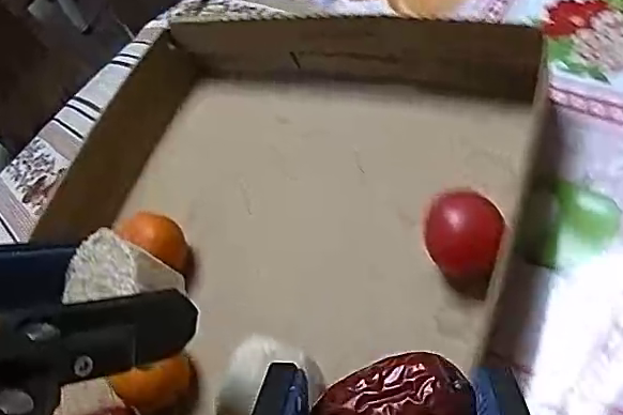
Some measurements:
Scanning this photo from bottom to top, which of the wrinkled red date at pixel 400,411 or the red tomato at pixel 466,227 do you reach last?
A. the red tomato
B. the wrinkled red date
A

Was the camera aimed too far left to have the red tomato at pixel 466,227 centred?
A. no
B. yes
B

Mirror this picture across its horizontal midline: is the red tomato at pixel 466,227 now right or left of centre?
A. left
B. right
B

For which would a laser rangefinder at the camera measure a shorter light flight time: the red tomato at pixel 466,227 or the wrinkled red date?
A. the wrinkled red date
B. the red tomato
A

